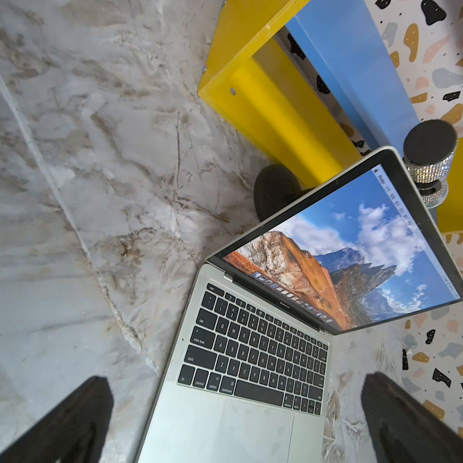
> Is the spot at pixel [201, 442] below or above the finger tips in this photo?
below
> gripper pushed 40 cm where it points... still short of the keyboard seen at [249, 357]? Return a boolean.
false
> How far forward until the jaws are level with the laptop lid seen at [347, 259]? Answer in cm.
18.5 cm
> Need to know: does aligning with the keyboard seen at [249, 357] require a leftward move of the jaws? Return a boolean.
false
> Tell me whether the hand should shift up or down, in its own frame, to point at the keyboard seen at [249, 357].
down
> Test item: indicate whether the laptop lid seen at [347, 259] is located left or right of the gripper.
right
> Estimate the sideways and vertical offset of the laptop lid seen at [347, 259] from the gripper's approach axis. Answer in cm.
right 12.1 cm, down 5.9 cm
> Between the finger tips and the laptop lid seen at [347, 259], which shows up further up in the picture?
the laptop lid seen at [347, 259]
